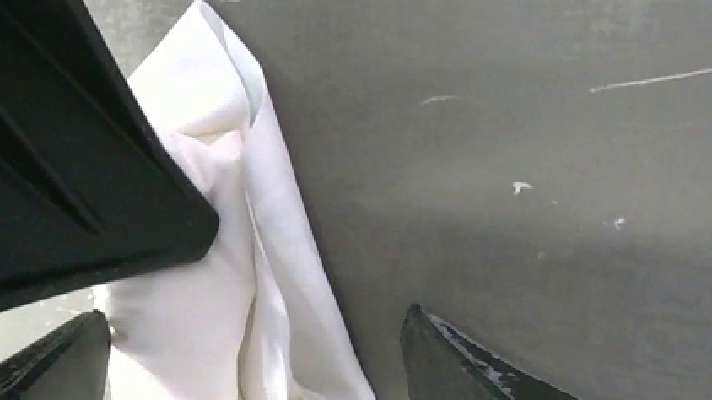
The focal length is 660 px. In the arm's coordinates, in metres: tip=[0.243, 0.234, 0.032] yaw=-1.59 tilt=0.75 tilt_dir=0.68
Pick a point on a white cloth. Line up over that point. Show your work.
White cloth: at (233, 367)
Where the gripper would land: (280, 311)
Offset right in the image ≈ -0.009 m
Offset up in the image ≈ -0.015 m
Image right, in the arm's axes = (cos(yaw), sin(yaw)) = (cos(-1.59), sin(-1.59)) = (-0.019, -1.000)
Image up, in the arm's axes = (-sin(yaw), cos(yaw)) = (1.000, -0.019)
Move = offset right × image right + offset up × image up = -0.009 × (-0.019, -1.000) + (-0.015) × (1.000, -0.019) = (-0.015, 0.009) m
Target = tip + move = (0.243, 0.234) + (-0.015, 0.009) = (0.228, 0.243) m
Length of the move = √((-0.015)² + 0.009²) = 0.017 m
Already lined up (within 0.02 m)? 0.017 < 0.02, so yes
